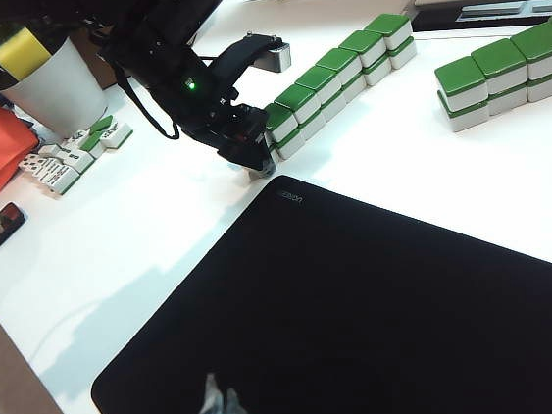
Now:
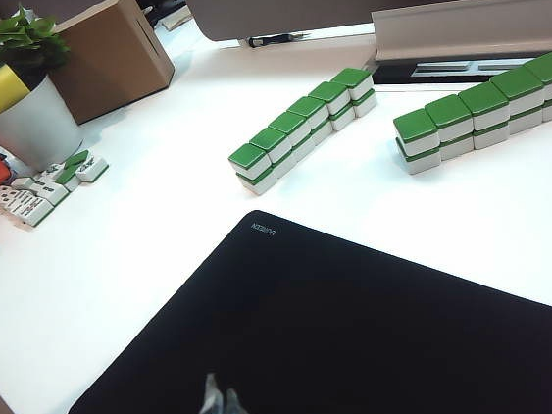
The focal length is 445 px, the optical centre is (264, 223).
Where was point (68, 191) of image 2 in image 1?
[93, 158]
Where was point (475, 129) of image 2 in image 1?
[529, 78]
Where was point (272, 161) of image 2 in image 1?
[298, 121]
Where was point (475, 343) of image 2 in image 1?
[525, 324]
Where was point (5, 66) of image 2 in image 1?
[24, 29]
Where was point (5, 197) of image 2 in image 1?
[33, 165]
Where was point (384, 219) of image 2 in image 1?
[423, 183]
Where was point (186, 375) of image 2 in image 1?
[209, 349]
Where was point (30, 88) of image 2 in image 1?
[51, 52]
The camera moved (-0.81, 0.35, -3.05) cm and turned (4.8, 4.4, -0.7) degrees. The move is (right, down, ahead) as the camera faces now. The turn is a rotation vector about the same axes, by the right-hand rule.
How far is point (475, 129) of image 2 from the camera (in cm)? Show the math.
Same point in image 1: (529, 78)
Lens distortion: small
Corrected for the turn = (529, 78) rotated by (-4.8, -4.4, 0.7) degrees = (481, 126)
Disparity in x = 481 - 475 = 6 px, too small to triangulate
Estimated depth ≈ 43.2 cm
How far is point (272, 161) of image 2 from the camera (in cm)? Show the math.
Same point in image 1: (298, 121)
Lens distortion: small
Corrected for the turn = (298, 121) rotated by (-4.8, -4.4, 0.7) degrees = (264, 160)
Disparity in x = 264 - 272 = -8 px, too small to triangulate
Estimated depth ≈ 53.2 cm
